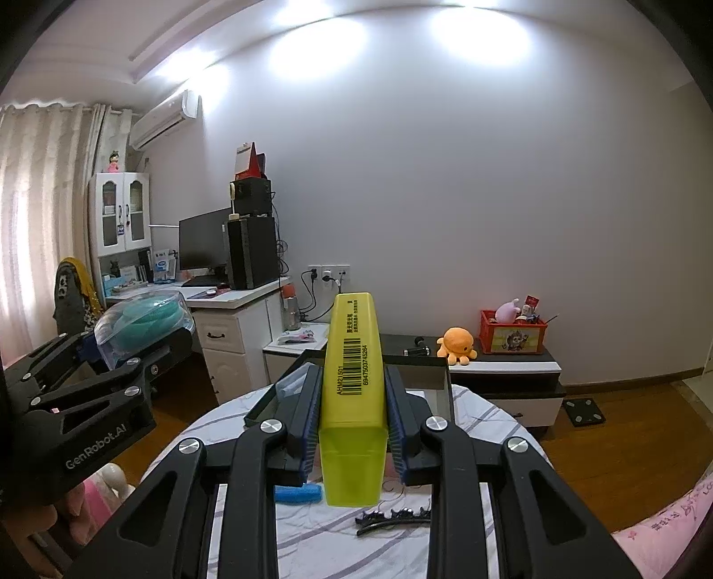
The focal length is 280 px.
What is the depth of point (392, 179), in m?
1.31
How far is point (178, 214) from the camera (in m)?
1.77
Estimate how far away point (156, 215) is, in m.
1.86
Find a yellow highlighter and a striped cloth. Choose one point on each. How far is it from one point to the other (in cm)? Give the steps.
Yellow highlighter: at (352, 419), depth ~ 8.8 cm
Striped cloth: at (323, 529), depth ~ 21.7 cm
Offset in the image plane ~ 20.1 cm
Depth offset = 21.7 - 8.8 = 12.9 cm
Total distance = sqrt(offset in the image plane**2 + depth offset**2) = sqrt(20.1**2 + 12.9**2) = 23.9 cm
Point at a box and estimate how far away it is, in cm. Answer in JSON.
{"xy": [498, 338], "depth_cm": 116.7}
